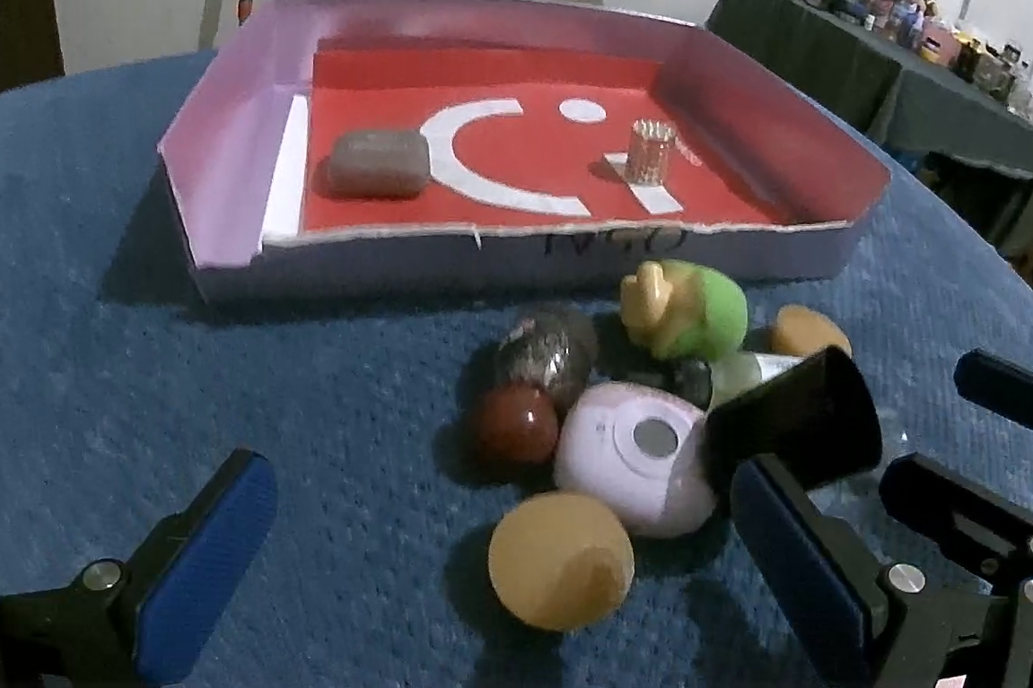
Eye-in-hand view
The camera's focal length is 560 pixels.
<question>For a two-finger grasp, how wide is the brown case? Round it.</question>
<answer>5 centimeters wide.</answer>
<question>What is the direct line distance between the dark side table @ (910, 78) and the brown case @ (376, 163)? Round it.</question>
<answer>Estimated: 117 centimeters.</answer>
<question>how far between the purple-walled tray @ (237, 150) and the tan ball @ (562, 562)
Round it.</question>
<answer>approx 25 centimeters</answer>
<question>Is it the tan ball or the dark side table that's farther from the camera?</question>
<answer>I'd go with the dark side table.</answer>
